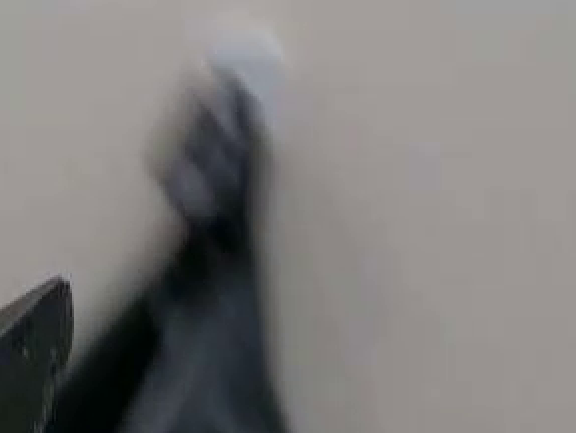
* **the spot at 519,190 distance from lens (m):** 0.355
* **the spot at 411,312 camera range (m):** 0.366
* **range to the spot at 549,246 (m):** 0.347
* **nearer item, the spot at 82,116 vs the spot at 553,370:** spot at 553,370
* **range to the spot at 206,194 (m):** 0.361
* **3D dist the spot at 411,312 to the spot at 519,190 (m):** 0.076
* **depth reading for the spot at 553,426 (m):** 0.338
